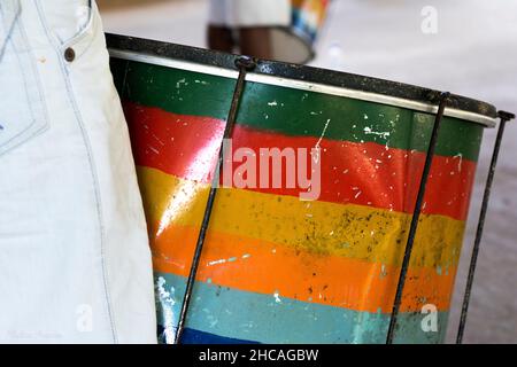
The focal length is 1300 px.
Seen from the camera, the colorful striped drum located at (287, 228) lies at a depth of 141 centimeters.
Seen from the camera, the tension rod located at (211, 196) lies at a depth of 139 centimeters.
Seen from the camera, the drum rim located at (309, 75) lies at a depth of 137 centimeters.
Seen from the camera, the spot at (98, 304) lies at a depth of 132 centimeters.
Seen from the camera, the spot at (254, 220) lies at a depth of 140 centimeters.
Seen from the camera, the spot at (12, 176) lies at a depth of 129 centimeters.
